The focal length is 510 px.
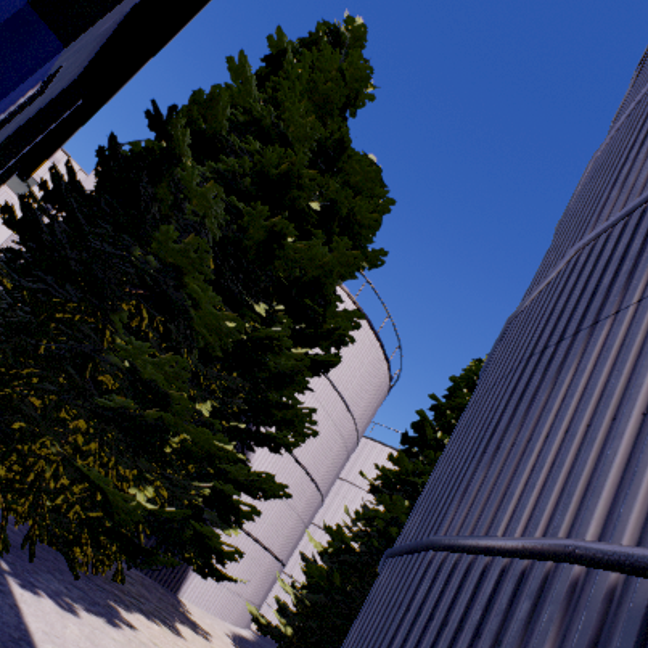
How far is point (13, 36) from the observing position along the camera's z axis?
16.6ft

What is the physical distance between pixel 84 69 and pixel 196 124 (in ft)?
19.3

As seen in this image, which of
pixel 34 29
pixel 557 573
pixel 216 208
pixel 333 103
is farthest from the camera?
pixel 333 103

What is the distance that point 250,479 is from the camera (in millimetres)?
10960

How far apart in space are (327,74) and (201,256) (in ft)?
19.4

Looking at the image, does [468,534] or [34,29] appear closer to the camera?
[468,534]

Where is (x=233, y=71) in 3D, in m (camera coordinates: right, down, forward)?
(-2.04, -5.48, 11.31)

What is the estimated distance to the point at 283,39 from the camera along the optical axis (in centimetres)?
1203

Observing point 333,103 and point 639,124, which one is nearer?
point 639,124

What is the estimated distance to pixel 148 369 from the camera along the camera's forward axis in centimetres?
705

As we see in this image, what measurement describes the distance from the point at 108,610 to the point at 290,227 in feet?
24.5

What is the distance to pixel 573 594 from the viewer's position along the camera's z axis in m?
2.34

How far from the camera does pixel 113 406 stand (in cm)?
695

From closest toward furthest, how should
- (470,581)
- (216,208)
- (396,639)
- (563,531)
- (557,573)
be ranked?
(557,573) → (563,531) → (470,581) → (396,639) → (216,208)

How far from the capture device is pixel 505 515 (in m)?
3.22

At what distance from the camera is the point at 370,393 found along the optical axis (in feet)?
73.0

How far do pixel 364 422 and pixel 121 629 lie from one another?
15.9 metres

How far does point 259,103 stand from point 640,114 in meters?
7.45

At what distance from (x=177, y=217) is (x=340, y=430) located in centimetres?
1382

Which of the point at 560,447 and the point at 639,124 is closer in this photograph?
the point at 560,447

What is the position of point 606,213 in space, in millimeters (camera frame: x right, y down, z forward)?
(2565, -1008, 5141)

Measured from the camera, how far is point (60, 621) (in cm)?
623

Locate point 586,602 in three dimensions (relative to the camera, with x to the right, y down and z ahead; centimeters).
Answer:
(109, 118, 227)
